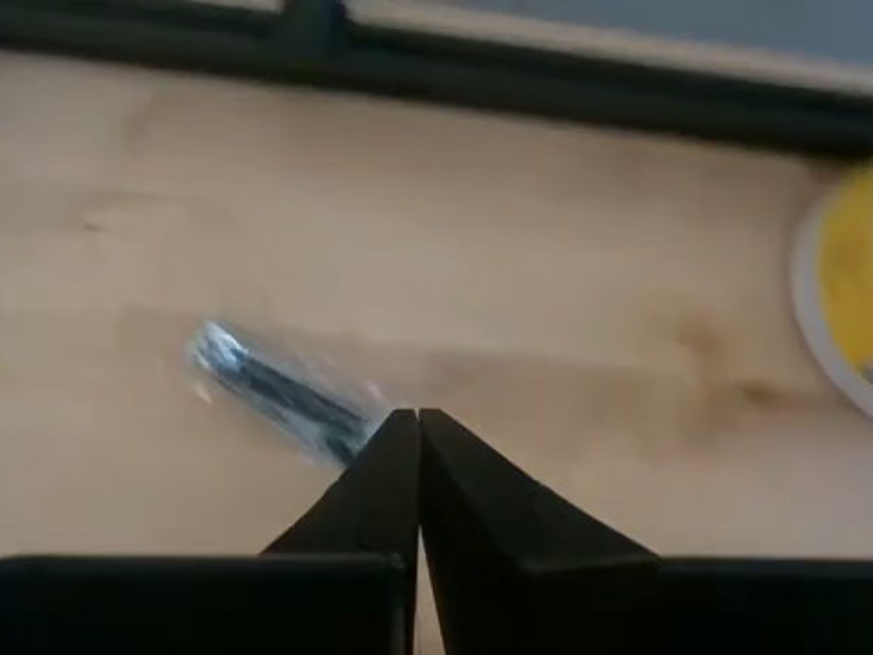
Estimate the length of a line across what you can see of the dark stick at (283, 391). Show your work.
Physical size ≈ 2.6 cm
Edge pixels: (270, 419), (303, 353)
Size in pixels = √((303 − 270)² + (419 − 353)²) = 74 px
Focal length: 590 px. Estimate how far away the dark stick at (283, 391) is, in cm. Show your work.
Distance from the camera = focal length × physical size / size in pixels = 590 × 2.6 / 74 = 20.7 cm
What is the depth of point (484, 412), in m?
0.21
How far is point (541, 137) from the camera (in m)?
0.23
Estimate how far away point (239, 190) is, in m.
0.22
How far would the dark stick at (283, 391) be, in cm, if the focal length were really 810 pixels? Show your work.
Distance from the camera = focal length × physical size / size in pixels = 810 × 2.6 / 74 = 28.5 cm
